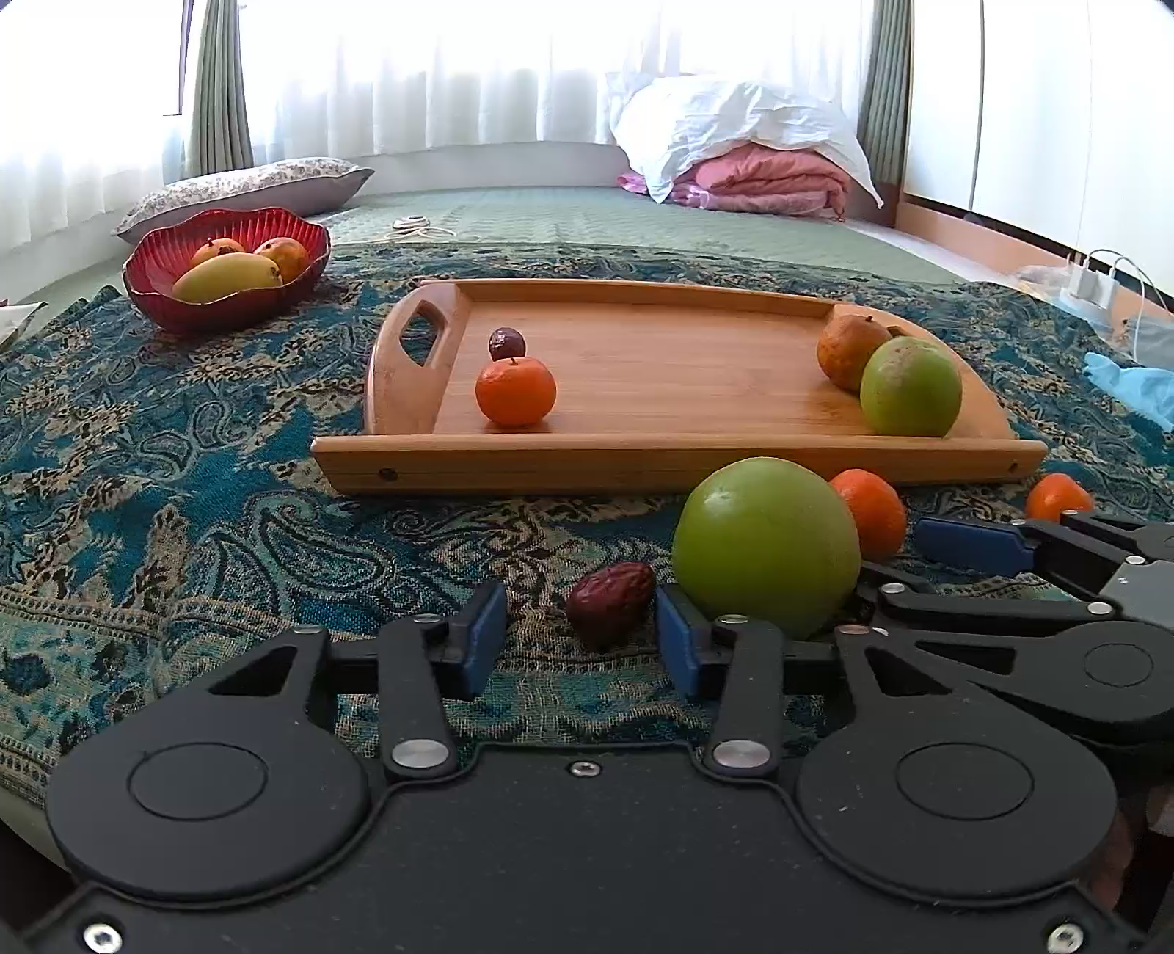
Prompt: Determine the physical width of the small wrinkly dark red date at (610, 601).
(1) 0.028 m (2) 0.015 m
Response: (1) 0.028 m

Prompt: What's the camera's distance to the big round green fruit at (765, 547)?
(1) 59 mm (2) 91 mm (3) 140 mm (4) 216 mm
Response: (3) 140 mm

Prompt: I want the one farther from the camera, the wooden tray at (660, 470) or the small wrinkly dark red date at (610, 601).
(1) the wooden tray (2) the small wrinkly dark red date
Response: (1) the wooden tray

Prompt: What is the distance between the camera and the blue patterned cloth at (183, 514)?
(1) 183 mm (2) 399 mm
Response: (1) 183 mm

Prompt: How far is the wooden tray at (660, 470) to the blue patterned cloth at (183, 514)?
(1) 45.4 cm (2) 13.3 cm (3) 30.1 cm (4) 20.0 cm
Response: (4) 20.0 cm

